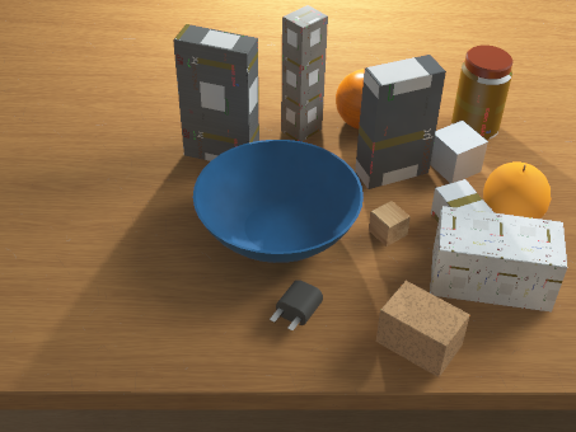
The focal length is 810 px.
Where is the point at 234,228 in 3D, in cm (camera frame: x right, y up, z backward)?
(-6.2, -1.4, -96.1)

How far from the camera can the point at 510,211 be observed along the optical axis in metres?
0.931

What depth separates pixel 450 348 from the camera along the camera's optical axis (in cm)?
80.4

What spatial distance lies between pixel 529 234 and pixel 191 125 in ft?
1.426

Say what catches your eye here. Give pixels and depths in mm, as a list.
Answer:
- box (216, 90): 973 mm
- cube (458, 151): 998 mm
- jar (483, 89): 1029 mm

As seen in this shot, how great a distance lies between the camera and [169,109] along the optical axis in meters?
1.132

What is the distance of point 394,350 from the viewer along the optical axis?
2.748 ft

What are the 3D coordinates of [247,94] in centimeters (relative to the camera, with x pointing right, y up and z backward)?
(-4.8, 14.3, -96.3)

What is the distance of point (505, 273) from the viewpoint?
0.851 m

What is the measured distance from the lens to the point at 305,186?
99.9cm

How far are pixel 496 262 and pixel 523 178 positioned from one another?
0.139 metres

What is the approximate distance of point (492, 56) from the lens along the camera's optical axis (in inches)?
40.69

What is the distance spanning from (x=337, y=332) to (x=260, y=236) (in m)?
0.160

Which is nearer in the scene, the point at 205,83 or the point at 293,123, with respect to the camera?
the point at 205,83

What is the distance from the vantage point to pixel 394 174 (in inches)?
40.18

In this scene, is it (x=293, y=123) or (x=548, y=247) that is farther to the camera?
(x=293, y=123)

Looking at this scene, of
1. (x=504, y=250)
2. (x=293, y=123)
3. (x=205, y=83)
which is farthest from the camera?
(x=293, y=123)

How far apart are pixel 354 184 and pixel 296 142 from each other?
0.095 metres
